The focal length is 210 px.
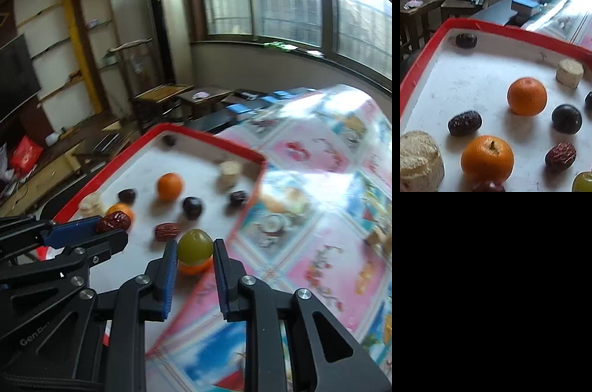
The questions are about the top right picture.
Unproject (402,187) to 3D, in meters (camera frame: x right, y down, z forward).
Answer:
(-0.061, 0.057, 0.118)

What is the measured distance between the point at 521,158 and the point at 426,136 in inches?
2.99

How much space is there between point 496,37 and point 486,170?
189mm

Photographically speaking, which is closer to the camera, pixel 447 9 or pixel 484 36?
pixel 484 36

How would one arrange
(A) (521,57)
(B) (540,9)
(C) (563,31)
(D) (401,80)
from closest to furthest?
(D) (401,80), (A) (521,57), (C) (563,31), (B) (540,9)

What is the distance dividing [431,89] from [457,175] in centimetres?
9.5

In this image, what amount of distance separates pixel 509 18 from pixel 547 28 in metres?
0.07

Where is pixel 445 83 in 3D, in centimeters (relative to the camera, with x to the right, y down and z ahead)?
(-5.0, -1.4, 21.2)

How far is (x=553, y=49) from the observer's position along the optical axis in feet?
0.90

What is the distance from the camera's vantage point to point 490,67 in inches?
9.42

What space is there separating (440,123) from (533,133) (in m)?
0.08

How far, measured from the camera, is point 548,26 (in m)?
0.32

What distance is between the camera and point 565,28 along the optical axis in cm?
32.3

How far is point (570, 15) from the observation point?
344mm

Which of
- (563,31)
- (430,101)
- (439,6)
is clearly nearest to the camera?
(430,101)

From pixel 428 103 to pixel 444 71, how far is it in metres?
0.05

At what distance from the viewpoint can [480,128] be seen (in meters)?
0.18

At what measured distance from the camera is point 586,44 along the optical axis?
1.042ft

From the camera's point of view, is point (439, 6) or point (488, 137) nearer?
point (488, 137)

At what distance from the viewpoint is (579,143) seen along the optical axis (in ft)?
0.60

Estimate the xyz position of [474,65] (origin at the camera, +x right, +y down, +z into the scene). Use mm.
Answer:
(-24, -34, 238)

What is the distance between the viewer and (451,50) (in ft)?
0.83

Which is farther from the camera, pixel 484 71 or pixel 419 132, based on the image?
pixel 484 71
